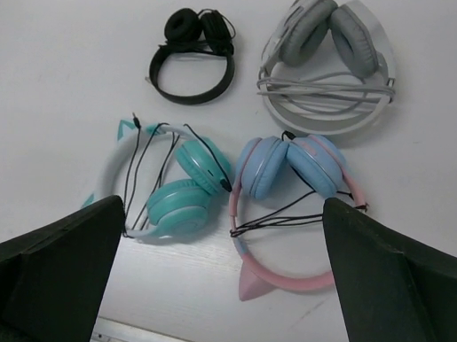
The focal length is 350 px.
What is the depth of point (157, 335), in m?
0.45
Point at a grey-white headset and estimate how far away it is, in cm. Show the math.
Pixel: (340, 108)
Endpoints: (262, 59), (394, 65)
Apparent size = sqrt((394 - 262)^2 + (65 - 59)^2) = 132 px
Physical size ≈ 18.5 cm
Depth = focal length * physical size / apparent size = 350 * 18.5 / 132 = 49.1 cm
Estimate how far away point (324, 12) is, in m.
0.50
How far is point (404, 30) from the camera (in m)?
0.57
